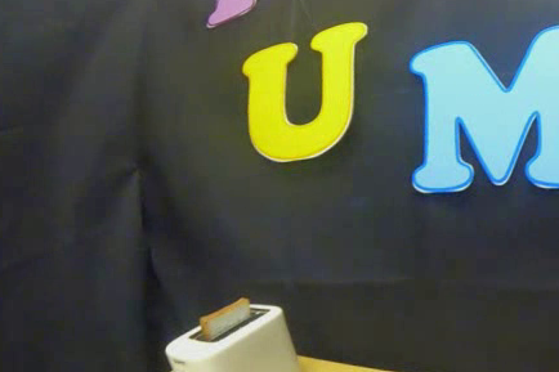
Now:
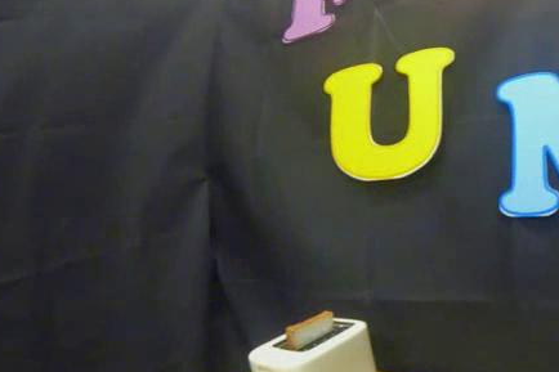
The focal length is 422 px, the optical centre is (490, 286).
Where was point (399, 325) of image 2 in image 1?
[319, 309]
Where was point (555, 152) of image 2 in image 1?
[468, 123]
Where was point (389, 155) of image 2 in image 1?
[303, 134]
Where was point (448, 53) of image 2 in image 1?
[362, 27]
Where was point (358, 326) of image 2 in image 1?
[273, 312]
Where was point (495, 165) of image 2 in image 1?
[408, 140]
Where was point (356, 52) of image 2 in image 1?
[274, 32]
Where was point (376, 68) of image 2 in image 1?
[292, 47]
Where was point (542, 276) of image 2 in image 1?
[457, 255]
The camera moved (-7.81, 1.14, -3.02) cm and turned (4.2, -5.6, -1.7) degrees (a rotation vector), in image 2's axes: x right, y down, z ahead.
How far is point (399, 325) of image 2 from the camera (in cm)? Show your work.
In image 1: (319, 309)
Lens distortion: too large to triangulate
Estimated depth: about 86.5 cm
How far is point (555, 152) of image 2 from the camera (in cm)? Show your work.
In image 1: (468, 123)
Lens distortion: too large to triangulate
Estimated depth: about 69.2 cm
